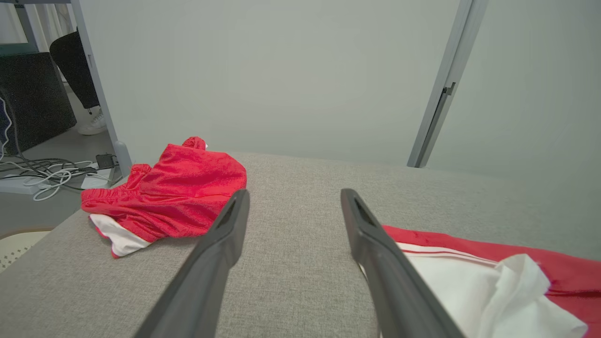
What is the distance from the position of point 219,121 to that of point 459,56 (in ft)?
2.263

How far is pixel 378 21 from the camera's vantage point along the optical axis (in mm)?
552

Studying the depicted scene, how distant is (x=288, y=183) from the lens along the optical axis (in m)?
0.350

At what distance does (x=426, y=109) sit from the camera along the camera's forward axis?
2.140ft

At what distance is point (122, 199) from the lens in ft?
0.821

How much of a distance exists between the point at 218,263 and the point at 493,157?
0.909m

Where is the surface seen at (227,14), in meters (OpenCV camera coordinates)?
(-0.181, -0.414, 0.559)

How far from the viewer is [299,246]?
240 millimetres

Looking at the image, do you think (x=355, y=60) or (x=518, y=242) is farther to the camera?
(x=355, y=60)

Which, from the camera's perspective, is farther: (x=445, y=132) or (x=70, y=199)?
(x=70, y=199)

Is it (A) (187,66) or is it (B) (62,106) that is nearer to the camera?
(A) (187,66)

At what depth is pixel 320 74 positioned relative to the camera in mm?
619

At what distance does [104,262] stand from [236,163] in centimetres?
16.5

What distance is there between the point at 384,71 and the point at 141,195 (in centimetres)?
62.0

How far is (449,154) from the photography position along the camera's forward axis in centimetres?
72.2

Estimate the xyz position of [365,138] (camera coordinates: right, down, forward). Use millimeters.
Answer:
(199, -129, 701)

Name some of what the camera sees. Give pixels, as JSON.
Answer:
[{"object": "garment", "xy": [516, 249]}]

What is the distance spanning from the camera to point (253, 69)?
62.1cm
